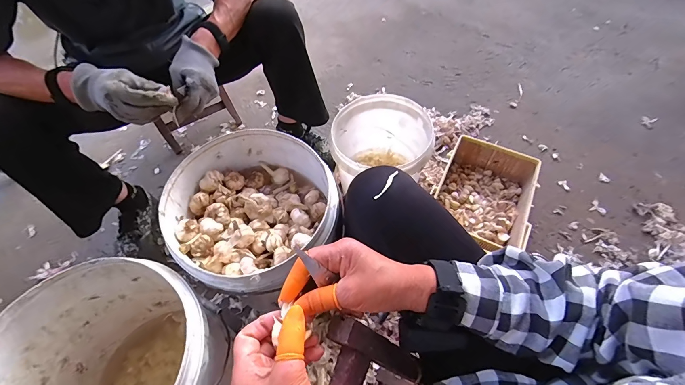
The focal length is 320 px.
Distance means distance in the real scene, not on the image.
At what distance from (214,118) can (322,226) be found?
31.70 inches

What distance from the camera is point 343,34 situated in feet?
4.359

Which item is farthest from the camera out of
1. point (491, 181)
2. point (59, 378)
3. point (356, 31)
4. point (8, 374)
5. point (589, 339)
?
point (356, 31)

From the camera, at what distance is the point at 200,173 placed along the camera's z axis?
0.635 m

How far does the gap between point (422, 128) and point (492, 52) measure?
71.1cm

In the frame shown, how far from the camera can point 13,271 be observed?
0.867m

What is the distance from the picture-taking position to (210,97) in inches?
23.12

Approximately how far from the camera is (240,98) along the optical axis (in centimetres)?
120.4

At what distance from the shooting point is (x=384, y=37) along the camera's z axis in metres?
1.399

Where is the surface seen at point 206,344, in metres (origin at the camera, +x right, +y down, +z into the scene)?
(-0.199, 0.223, 0.469)

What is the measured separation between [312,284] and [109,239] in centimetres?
86.7

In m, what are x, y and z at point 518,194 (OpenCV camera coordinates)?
(0.480, 0.005, 0.872)

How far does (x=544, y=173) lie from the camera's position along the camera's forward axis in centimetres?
97.3

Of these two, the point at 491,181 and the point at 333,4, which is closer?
the point at 491,181

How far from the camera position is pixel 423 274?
319mm

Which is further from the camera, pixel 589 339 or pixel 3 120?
pixel 3 120

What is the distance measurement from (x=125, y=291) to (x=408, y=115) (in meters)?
0.739

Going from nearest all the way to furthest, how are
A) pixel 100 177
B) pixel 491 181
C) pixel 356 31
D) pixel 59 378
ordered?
1. pixel 59 378
2. pixel 100 177
3. pixel 491 181
4. pixel 356 31

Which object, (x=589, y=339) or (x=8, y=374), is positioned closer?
(x=589, y=339)

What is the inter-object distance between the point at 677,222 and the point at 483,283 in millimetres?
937

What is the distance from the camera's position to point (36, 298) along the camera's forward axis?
0.484m

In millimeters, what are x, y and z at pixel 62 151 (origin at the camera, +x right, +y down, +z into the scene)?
(-569, -84, 649)

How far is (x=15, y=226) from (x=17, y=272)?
150 mm
